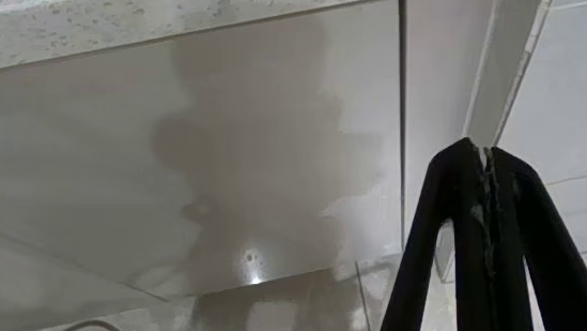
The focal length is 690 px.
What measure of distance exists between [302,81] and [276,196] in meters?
0.258

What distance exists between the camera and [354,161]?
64.1 centimetres

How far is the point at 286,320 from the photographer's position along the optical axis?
1126mm

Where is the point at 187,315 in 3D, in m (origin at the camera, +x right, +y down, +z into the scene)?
(-0.168, 0.246, 1.156)

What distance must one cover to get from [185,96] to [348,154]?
204 mm

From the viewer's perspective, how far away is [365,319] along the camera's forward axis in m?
1.097

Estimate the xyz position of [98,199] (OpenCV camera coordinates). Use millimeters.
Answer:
(-161, 30, 618)

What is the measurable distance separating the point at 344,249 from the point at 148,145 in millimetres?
518

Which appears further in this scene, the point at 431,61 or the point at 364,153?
the point at 364,153

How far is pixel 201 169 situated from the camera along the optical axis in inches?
23.29

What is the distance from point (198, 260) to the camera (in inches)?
35.32

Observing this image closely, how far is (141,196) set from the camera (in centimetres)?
63.2

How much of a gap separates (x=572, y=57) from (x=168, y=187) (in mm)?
364

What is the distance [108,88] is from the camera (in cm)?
42.4

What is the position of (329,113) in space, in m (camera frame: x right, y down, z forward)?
(0.029, -0.038, 0.519)

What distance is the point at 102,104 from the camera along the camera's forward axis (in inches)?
17.58

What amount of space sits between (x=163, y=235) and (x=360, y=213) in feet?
0.743

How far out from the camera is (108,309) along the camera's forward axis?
1.096m

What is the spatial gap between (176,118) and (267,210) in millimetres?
282
